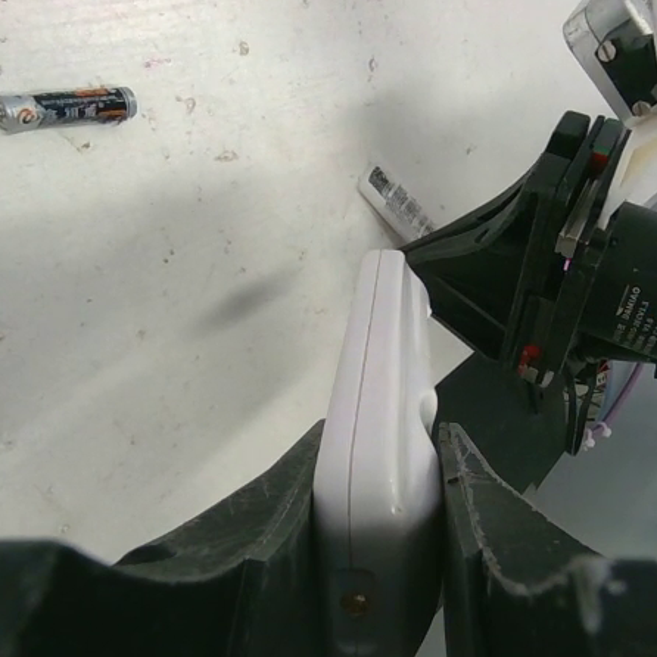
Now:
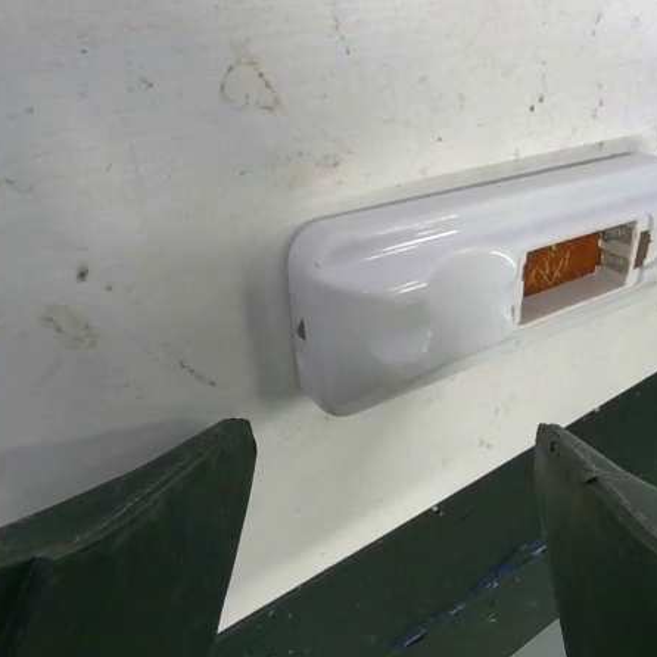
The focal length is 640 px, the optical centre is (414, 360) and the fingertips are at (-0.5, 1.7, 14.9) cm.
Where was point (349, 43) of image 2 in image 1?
out of view
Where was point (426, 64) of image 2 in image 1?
[57, 255]
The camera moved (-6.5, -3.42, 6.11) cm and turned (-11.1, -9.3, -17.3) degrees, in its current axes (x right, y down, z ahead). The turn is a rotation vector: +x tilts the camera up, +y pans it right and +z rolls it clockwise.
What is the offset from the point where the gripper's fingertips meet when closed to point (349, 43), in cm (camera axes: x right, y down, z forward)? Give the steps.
Same point in image 1: out of view, so can't triangulate
Depth by eye ≈ 13.5 cm
Right of the camera = (x − centre x) × depth ÷ focal length = (349 − 414) × 13.5 ÷ 640 = -1.4 cm
Down from the camera = (y − centre y) × depth ÷ focal length = (43 − 360) × 13.5 ÷ 640 = -6.7 cm
Offset = (right, down, depth) − fingertips = (-1.4, -6.7, 13.5) − (-0.5, 1.7, 14.9) = (-0.9, -8.4, -1.4) cm
Between the fingers? no
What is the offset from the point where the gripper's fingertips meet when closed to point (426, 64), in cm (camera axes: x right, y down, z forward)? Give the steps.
Same point in image 1: (57, 255)
Lens distortion: small
With the camera's turn undone = (57, 255) rotated by (11.1, 9.3, 17.3) degrees = (228, 48)
Parallax in x = 228 − 426 = -198 px
Pixels from centre = 228 − 414 = -186 px
Depth = (focal length × move right − pixels from centre × move ahead) ÷ parallax = (640 × (-6.5) − (-186) × 6.11) ÷ (-198) = (-4160 − (-1136.46)) ÷ (-198) = -3023.54 ÷ (-198) = 15.3 cm
Right of the camera = (x − centre x) × depth ÷ focal length = (426 − 414) × 15.3 ÷ 640 = 0.3 cm
Down from the camera = (y − centre y) × depth ÷ focal length = (64 − 360) × 15.3 ÷ 640 = -7.1 cm
Offset = (right, down, depth) − fingertips = (0.3, -7.1, 15.3) − (-0.5, 1.7, 14.9) = (0.8, -8.8, 0.4) cm
Between the fingers? no
